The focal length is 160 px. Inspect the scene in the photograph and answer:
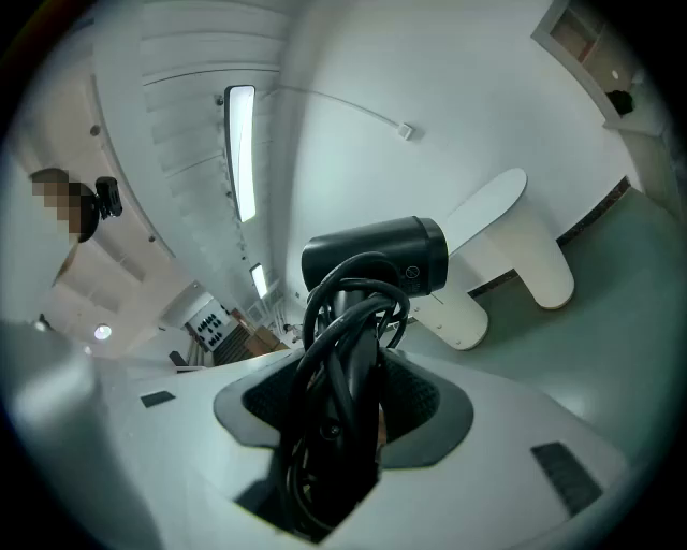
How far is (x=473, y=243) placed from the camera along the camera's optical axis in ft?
3.367

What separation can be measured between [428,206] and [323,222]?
1.137m

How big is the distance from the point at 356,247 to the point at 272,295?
14.525 ft

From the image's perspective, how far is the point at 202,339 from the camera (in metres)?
4.234

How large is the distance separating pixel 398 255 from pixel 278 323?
5.759 metres

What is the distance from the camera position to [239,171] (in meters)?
1.036

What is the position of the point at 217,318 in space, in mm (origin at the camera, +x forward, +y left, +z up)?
(5032, 4699, -1708)

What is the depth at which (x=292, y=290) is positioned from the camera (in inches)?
151.07

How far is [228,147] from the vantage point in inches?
32.62

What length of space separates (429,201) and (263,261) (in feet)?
9.671

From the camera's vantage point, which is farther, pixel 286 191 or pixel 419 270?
pixel 286 191

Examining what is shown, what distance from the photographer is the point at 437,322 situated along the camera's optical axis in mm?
1001

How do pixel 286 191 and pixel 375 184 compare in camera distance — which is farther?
pixel 286 191

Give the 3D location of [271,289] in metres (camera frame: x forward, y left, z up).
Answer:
(3.807, 1.793, -0.415)

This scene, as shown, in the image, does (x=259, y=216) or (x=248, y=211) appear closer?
(x=248, y=211)

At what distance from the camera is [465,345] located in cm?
99.7

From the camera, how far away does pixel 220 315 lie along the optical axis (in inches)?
201.83

